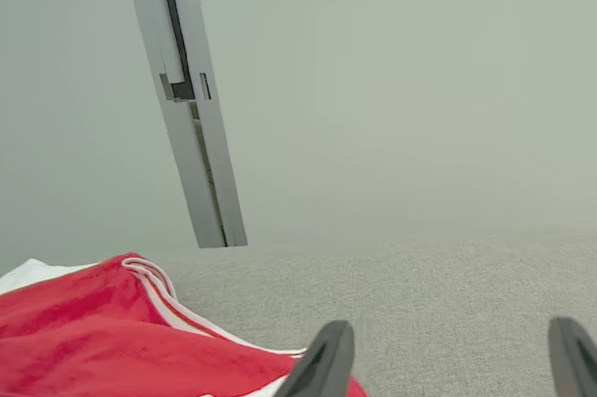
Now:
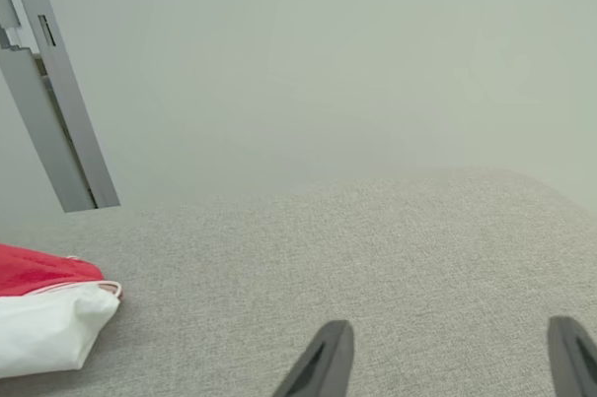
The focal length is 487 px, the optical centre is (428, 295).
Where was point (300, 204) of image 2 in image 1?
[421, 255]
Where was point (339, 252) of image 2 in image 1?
[462, 306]
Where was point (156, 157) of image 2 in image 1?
[281, 200]
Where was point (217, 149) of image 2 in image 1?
[335, 195]
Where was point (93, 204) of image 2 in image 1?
[221, 238]
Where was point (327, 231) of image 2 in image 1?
[448, 284]
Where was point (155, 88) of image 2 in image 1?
[288, 139]
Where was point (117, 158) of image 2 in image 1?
[248, 199]
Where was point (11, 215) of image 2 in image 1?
[152, 243]
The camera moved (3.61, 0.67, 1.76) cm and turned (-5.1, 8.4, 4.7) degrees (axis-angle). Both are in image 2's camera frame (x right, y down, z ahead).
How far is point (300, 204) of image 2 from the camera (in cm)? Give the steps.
Match in image 1: (421, 255)
Lens distortion: small
Corrected for the turn = (421, 255) rotated by (5.1, -8.4, -4.7) degrees = (343, 214)
Shift in x = 343 - 300 = 43 px
Pixels from centre = 343 - 428 = -85 px
Depth = (focal length * move right - pixels from centre * move ahead) / shift = (487 * 3.61 - (-85) * 1.76) / 43 = (1758.07 - (-149.6)) / 43 = 1907.67 / 43 = 44.4 cm
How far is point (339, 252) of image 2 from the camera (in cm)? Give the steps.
Match in image 1: (462, 306)
Lens distortion: small
Corrected for the turn = (462, 306) rotated by (5.1, -8.4, -4.7) degrees = (390, 263)
Shift in x = 390 - 339 = 51 px
Pixels from centre = 390 - 428 = -38 px
Depth = (focal length * move right - pixels from centre * move ahead) / shift = (487 * 3.61 - (-38) * 1.76) / 51 = (1758.07 - (-66.88)) / 51 = 1824.95 / 51 = 35.8 cm
